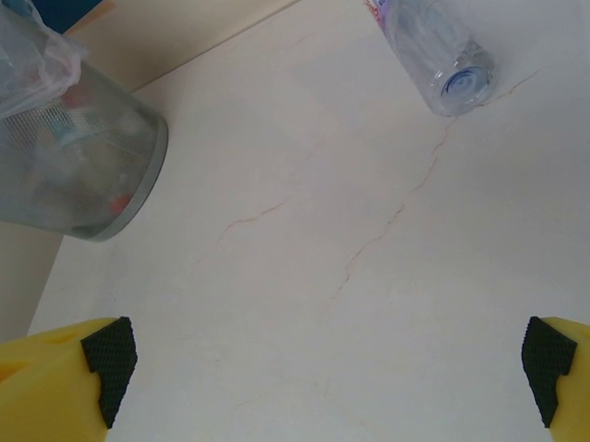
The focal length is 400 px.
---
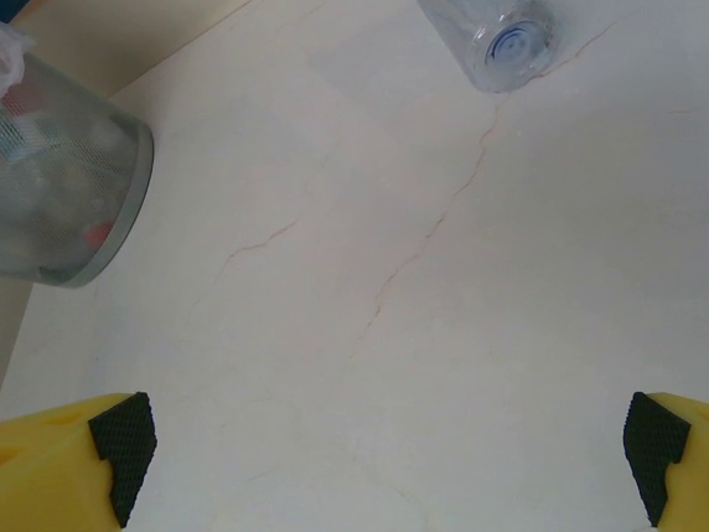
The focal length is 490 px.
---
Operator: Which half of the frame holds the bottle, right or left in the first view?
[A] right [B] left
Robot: [A]
